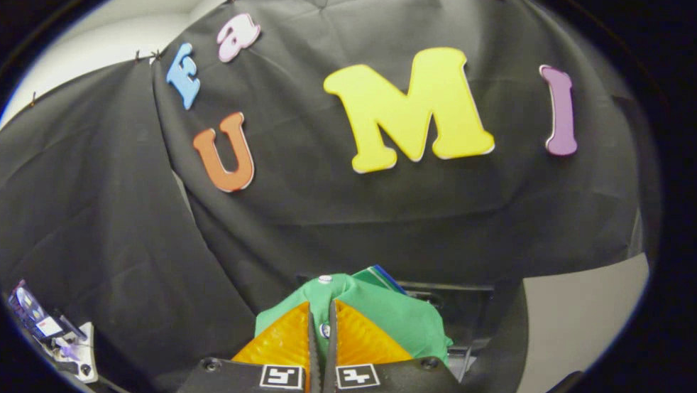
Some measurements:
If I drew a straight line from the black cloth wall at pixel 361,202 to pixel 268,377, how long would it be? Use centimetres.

63.9 cm

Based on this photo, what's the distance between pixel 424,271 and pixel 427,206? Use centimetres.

25.4 cm

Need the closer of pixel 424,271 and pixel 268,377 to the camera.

pixel 268,377

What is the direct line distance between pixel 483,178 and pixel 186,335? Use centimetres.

148.5 cm

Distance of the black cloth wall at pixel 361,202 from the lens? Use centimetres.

68.5 cm

